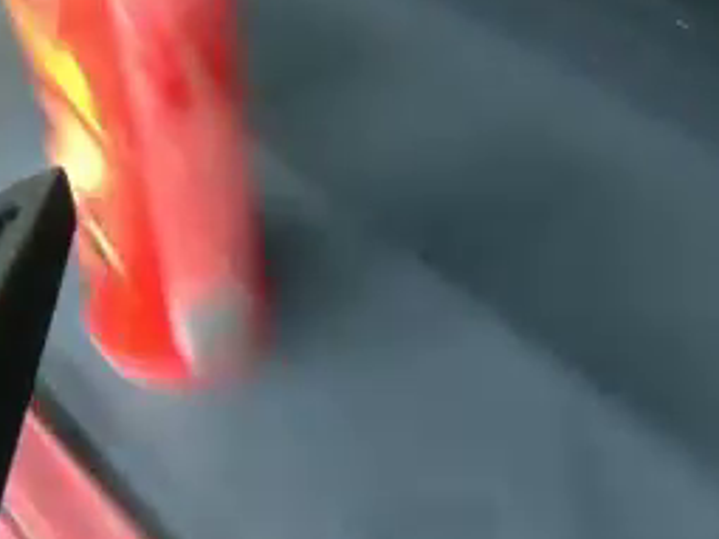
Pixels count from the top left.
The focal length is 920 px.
Between point (x=384, y=198) and the upright can at (x=133, y=35), the one that comes first in depth is the upright can at (x=133, y=35).
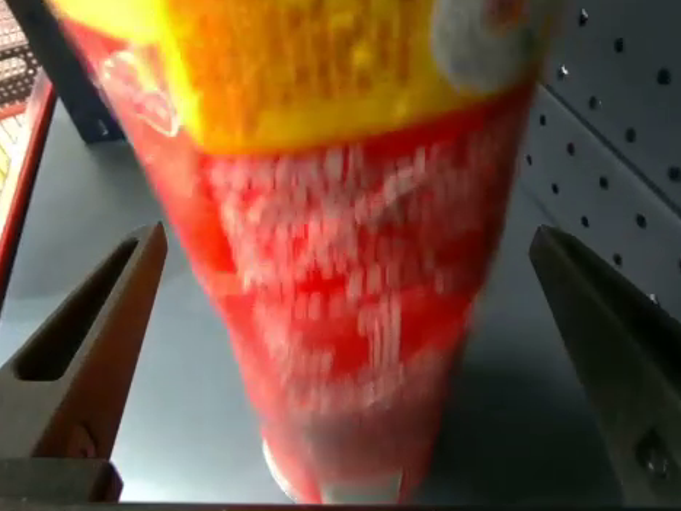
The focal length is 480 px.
Between point (x=77, y=351) and point (x=221, y=337), the one that comes first in depth is point (x=77, y=351).
